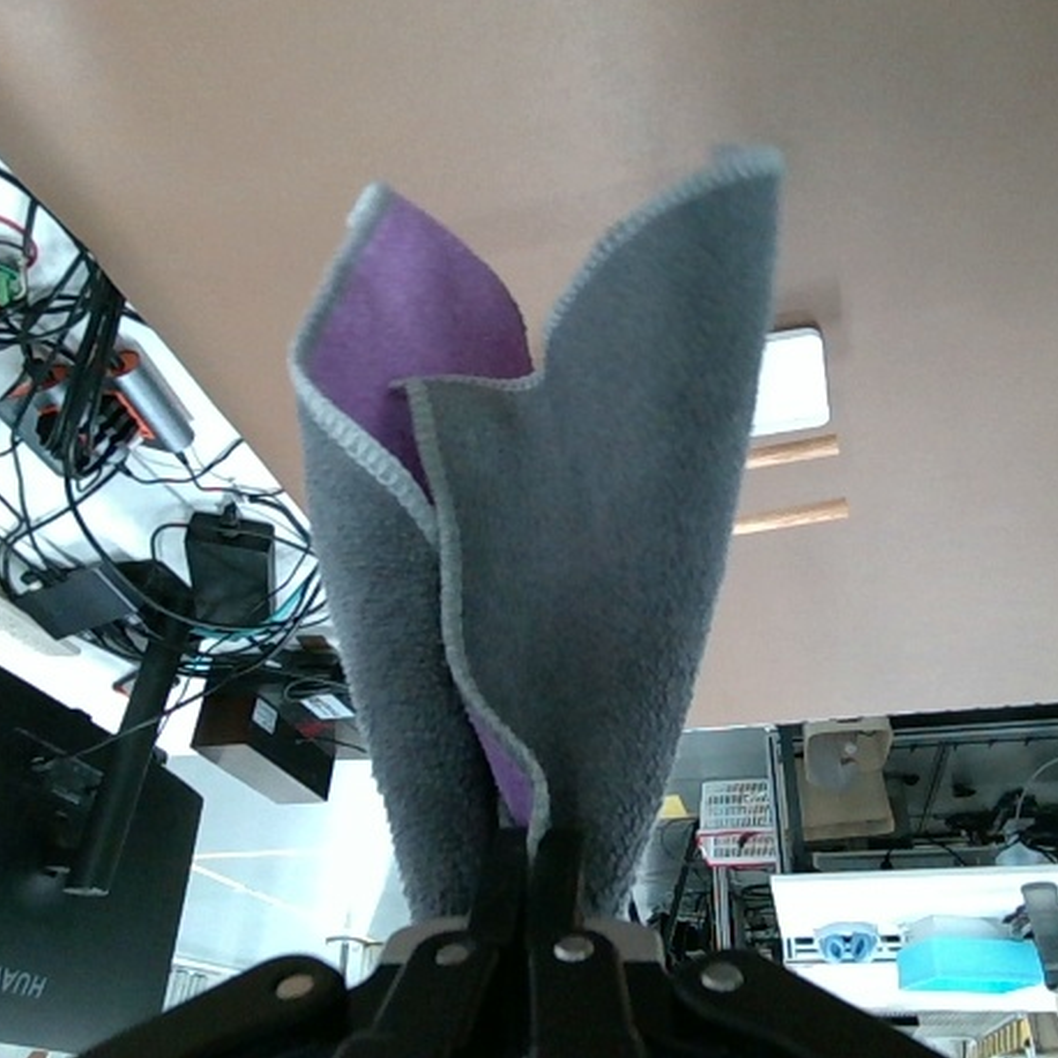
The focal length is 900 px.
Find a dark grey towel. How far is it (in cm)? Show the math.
Location: (574, 509)
Endpoints: (317, 533), (726, 533)
Size in pixels = 726 − 317 = 409 px
True size ≈ 7.7 cm
Depth = focal length × true size / size in pixels = 900 × 7.7 / 409 = 16.9 cm
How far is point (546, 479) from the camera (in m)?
0.171
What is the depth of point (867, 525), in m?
0.861
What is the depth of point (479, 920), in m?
0.127
